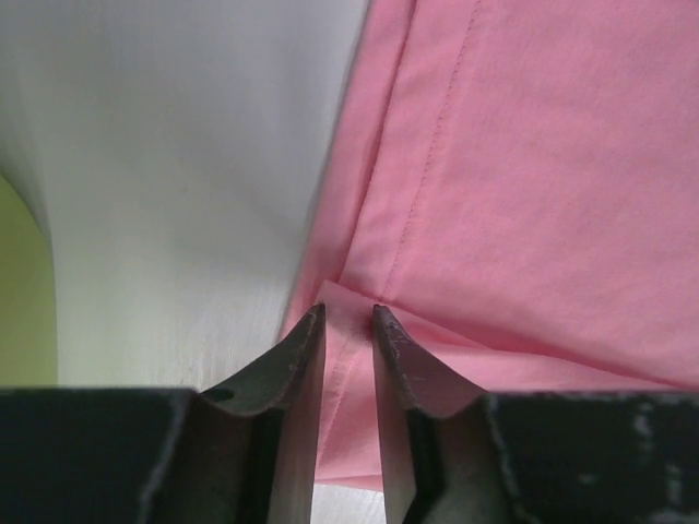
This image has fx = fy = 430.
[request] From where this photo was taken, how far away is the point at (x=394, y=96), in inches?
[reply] 5.0 inches
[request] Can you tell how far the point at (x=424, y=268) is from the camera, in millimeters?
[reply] 158 millimeters
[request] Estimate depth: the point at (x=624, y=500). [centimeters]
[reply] 2.8 centimeters
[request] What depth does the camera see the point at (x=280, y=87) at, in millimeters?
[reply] 129 millimeters
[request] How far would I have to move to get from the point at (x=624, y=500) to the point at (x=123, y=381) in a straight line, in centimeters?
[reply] 19.5 centimeters
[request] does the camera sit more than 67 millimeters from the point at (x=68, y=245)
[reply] yes
